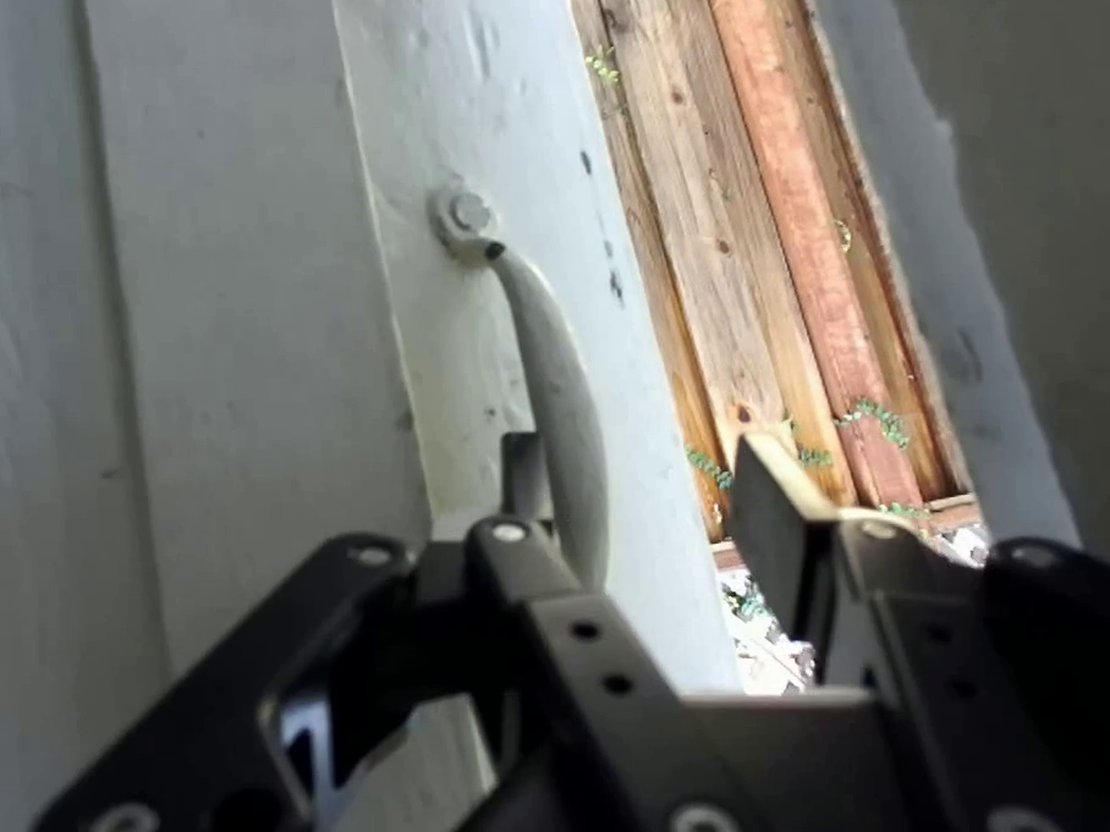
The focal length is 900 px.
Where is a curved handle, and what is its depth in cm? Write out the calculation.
Position in the image: (547, 341)
Edge pixels: (471, 195), (608, 545)
Span in the image = √((608 - 471)² + (545 - 195)²) = 376 px
Actual span ≈ 8.0 cm
Depth = focal length × actual span / span in the image = 900 × 8.0 / 376 = 19.1 cm
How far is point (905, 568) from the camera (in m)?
0.117
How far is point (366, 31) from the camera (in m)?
0.194
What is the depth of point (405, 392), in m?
0.172
